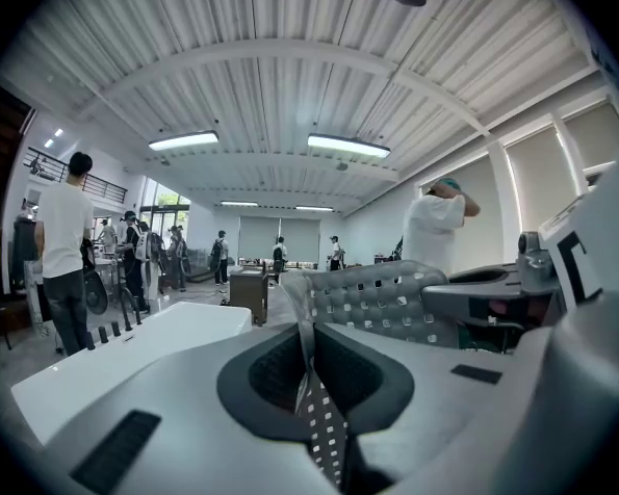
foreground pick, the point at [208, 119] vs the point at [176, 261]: The point at [208, 119]
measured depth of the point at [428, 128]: 1.58 meters
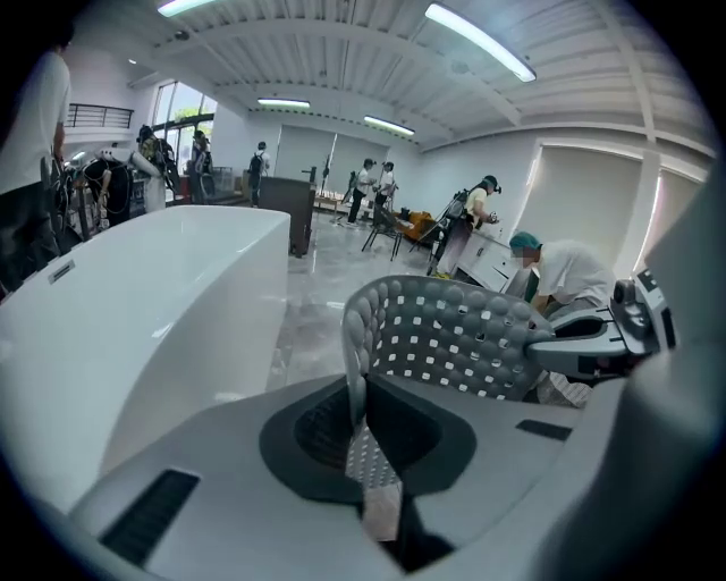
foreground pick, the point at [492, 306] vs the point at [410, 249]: The point at [492, 306]
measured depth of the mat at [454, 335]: 0.17 meters
